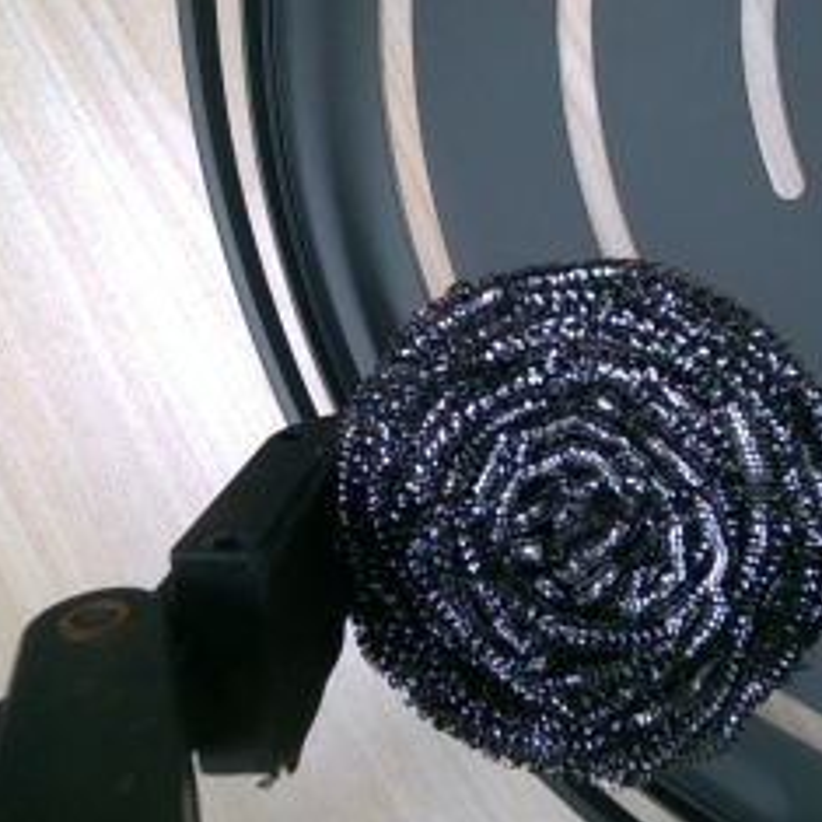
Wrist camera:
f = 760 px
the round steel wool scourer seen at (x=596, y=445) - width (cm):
5.4
